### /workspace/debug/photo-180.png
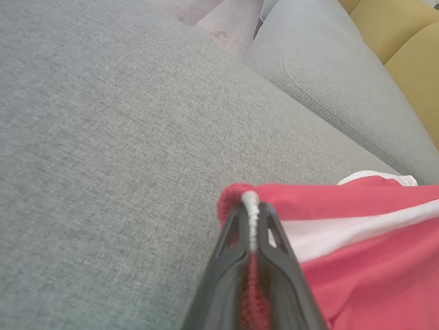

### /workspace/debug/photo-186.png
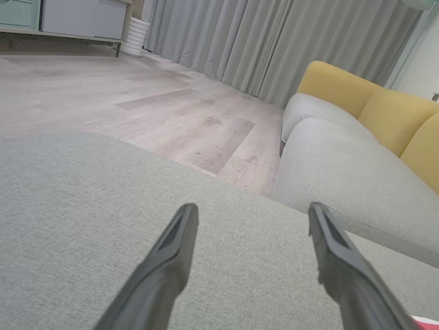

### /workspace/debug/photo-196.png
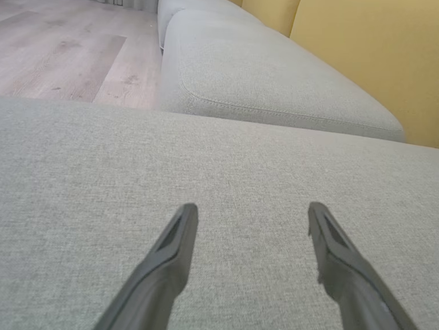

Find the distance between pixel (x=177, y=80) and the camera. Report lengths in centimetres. 60
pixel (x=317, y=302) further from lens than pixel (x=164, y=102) nope
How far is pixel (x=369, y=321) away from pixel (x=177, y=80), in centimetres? 59
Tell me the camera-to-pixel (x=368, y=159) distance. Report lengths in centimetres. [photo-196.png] 32
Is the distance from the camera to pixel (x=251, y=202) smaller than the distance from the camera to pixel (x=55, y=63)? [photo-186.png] yep
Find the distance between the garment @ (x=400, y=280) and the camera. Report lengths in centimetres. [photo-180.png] 15
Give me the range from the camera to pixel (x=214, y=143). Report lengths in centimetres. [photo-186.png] 165
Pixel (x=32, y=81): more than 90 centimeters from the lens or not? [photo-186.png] yep
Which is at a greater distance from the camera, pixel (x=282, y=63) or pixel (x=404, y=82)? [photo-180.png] pixel (x=404, y=82)
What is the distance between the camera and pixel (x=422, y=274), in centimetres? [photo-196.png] 17
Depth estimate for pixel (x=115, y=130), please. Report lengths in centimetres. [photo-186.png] 137
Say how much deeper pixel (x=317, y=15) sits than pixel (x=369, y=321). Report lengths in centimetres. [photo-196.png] 117
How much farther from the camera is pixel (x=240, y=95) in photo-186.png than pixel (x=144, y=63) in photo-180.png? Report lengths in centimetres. 313
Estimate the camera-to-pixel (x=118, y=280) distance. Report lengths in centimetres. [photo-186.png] 22
